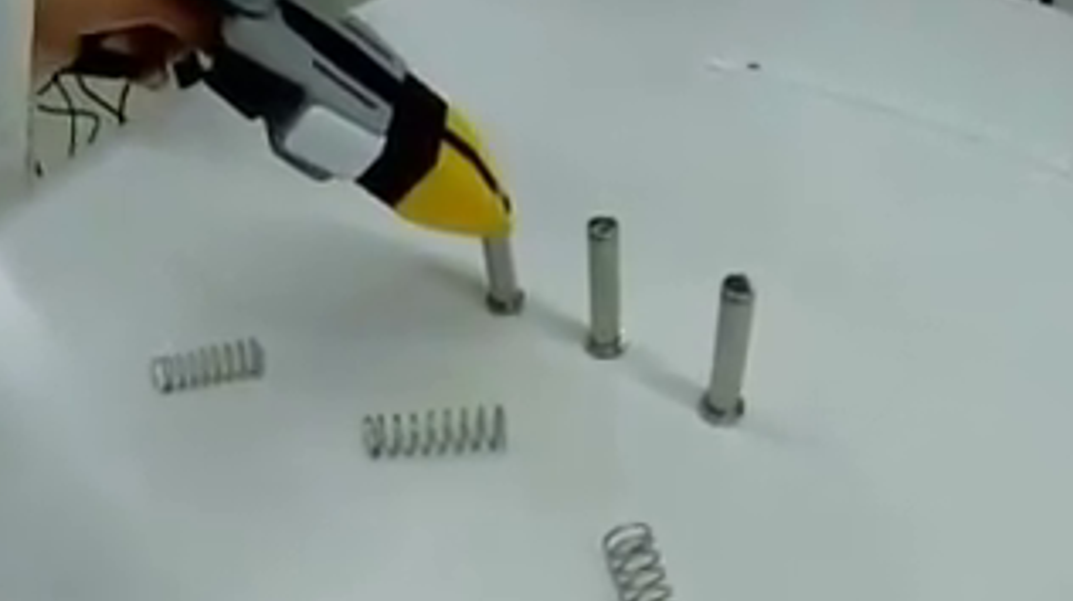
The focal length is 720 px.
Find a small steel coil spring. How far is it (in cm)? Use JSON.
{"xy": [463, 429], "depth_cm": 26.8}
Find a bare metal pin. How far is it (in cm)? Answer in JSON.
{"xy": [735, 317], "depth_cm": 21.9}
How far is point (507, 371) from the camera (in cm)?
28.9
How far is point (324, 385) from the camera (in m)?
0.300
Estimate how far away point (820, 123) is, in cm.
41.0
